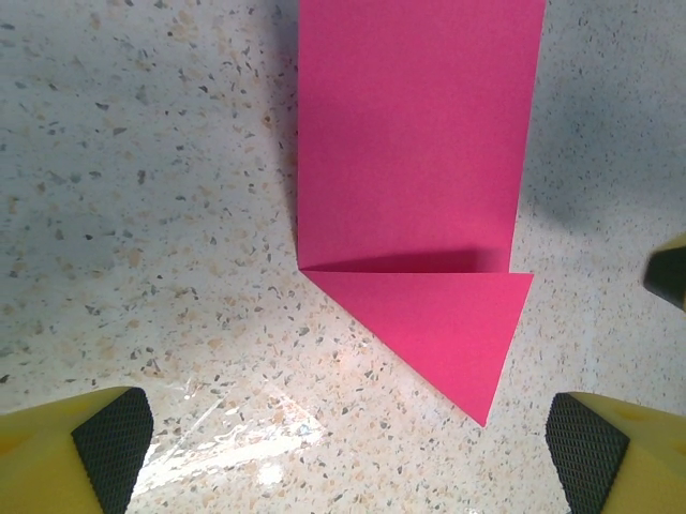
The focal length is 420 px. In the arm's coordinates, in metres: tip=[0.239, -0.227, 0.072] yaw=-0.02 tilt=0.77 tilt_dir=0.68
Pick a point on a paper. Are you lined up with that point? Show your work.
Paper: pixel (415, 90)
Where the gripper would land if lowered vertically: (240, 353)
Error right in the picture ≈ 0.054 m
Error up in the picture ≈ 0.094 m
Picture right, in the arm's axes = (cos(yaw), sin(yaw)) = (cos(-0.02), sin(-0.02)) = (1.000, -0.020)
Picture up, in the arm's axes = (-sin(yaw), cos(yaw)) = (0.020, 1.000)
Move = error right × picture right + error up × picture up = 0.054 × (1.000, -0.020) + 0.094 × (0.020, 1.000) = (0.056, 0.093) m
New position = tip + move = (0.239, -0.227) + (0.056, 0.093) = (0.295, -0.134) m
Length of the move = √(0.056² + 0.093²) = 0.109 m
Lined up (within 0.02 m)? 0.109 ≥ 0.02, so no
